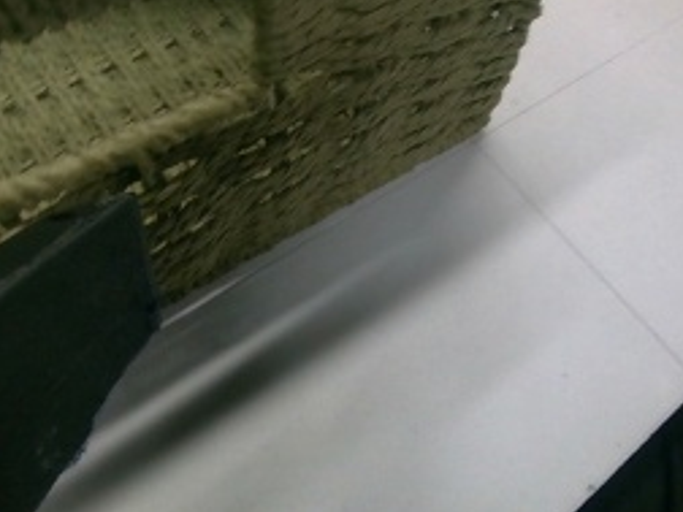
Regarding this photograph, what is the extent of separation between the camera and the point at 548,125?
20.9cm

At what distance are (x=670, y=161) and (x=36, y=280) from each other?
210 mm

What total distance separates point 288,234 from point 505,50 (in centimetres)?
8.4

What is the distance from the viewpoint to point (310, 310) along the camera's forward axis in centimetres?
17.4

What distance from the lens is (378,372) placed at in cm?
16.6

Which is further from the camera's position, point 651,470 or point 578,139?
point 578,139

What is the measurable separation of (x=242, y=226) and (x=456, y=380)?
73 mm

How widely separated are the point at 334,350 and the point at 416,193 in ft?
0.197

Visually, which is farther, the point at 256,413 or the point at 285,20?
the point at 256,413

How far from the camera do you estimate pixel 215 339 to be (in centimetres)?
16.9

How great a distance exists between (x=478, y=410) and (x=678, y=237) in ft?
0.316

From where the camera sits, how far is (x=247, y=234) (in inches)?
6.38

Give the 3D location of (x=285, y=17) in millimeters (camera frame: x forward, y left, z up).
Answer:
(108, 10, 43)

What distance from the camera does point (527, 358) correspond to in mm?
169

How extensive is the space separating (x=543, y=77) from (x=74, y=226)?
0.193 m

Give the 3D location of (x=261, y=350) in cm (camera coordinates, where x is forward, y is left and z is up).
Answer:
(16.8, 2.2, -2.7)

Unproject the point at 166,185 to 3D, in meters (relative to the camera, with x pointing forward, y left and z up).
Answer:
(0.125, 0.035, 0.014)

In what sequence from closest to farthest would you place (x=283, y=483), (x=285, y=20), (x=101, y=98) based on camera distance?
(x=285, y=20) → (x=283, y=483) → (x=101, y=98)

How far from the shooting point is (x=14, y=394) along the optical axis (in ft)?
0.216

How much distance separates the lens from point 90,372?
0.255 ft

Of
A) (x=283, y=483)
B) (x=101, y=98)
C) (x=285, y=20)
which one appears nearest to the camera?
(x=285, y=20)

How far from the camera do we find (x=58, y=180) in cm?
11.0

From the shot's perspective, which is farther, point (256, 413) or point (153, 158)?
point (256, 413)
